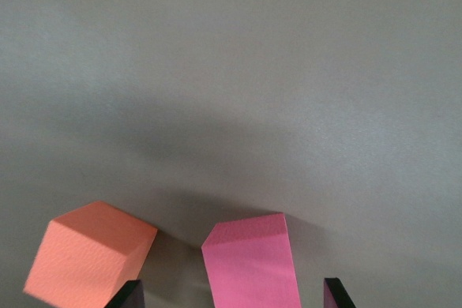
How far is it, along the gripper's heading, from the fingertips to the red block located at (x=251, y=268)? About 40 millimetres, forward only.
